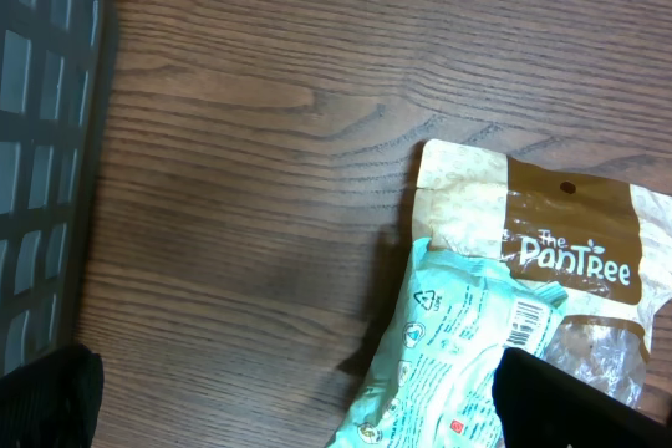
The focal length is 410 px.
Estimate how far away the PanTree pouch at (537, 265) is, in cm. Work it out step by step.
Actual span: about 12.9 cm
Edge pixels: (413, 226), (662, 304)
Span in pixels = sqrt((662 - 413)^2 + (304 - 226)^2) = 261 px
Depth = focal length * actual span / span in pixels = 410 * 12.9 / 261 = 20.3 cm
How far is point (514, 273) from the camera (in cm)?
19.3
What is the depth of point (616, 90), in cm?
21.3
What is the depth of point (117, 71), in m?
0.232
